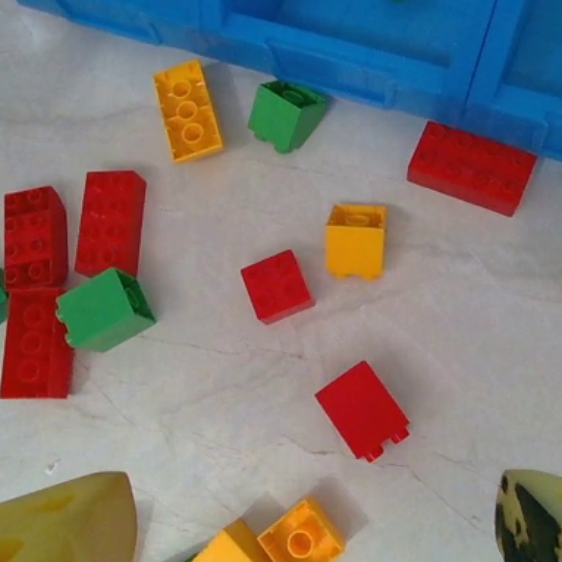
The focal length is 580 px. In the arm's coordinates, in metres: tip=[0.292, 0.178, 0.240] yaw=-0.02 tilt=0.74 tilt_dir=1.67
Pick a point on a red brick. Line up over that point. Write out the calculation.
Red brick: pixel (361, 408)
Where the gripper would land: (359, 461)
Error right in the image ≈ 0.002 m
Error up in the image ≈ 0.026 m
Image right, in the arm's axes = (cos(yaw), sin(yaw)) = (cos(-0.02), sin(-0.02)) = (1.000, -0.020)
Image up, in the arm's axes = (-sin(yaw), cos(yaw)) = (0.020, 1.000)
Move = error right · image right + error up · image up = 0.002 · (1.000, -0.020) + 0.026 · (0.020, 1.000) = (0.003, 0.026) m
Goal = tip + move = (0.292, 0.178) + (0.003, 0.026) = (0.295, 0.204) m
Distance to move = √(0.003² + 0.026²) = 0.026 m
Lined up to begin with (within 0.02 m)? 0.026 ≥ 0.02, so no
